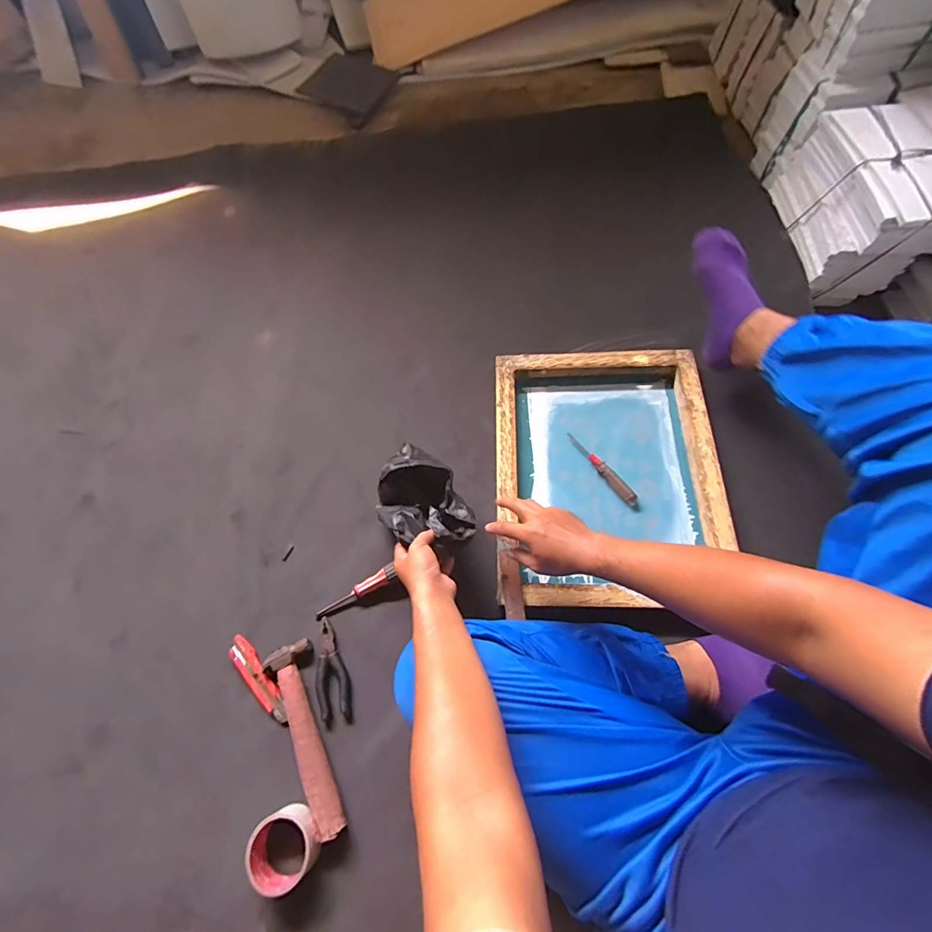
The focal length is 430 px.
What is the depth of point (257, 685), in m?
0.700
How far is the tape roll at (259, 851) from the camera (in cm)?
60.1
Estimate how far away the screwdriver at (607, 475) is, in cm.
78.3
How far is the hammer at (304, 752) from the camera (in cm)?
65.2
